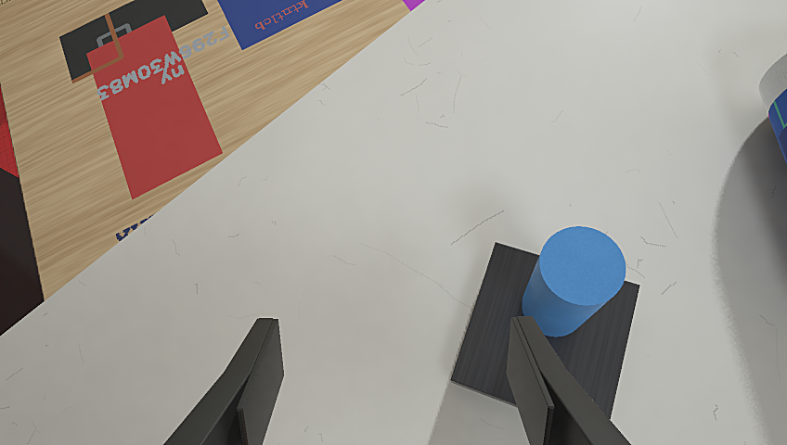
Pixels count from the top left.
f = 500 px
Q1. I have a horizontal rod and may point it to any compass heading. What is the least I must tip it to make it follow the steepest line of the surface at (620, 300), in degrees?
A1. 0

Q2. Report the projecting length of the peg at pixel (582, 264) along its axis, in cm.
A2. 6

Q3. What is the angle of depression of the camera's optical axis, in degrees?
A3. 67

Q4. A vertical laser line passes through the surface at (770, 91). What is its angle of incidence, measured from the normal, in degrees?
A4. 84

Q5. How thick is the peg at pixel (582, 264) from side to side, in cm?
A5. 3

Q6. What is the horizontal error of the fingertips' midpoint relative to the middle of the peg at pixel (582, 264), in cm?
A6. 7

